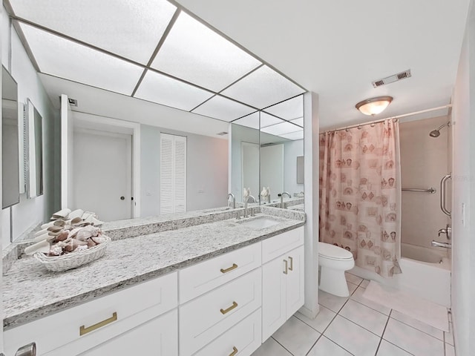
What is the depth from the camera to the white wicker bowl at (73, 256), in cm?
88.1
